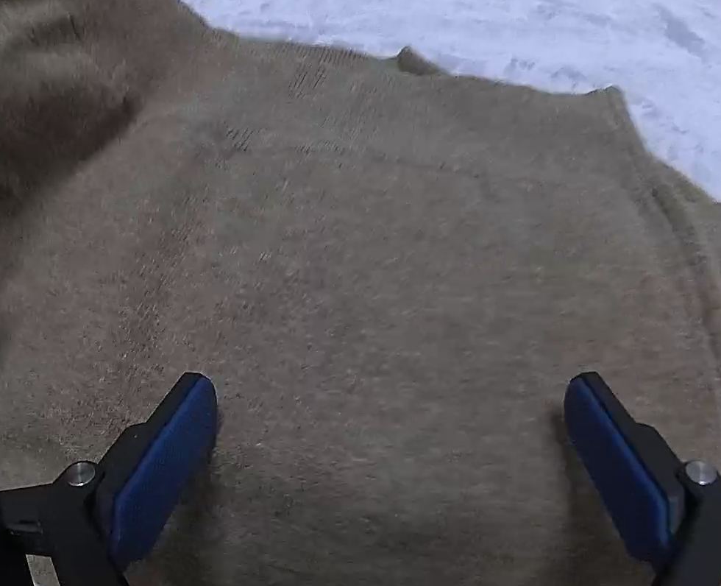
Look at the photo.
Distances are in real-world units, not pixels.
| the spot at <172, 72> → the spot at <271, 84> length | 5.6 cm |
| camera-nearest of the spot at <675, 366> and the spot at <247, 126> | The spot at <675, 366> |
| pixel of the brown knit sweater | <371, 252> |
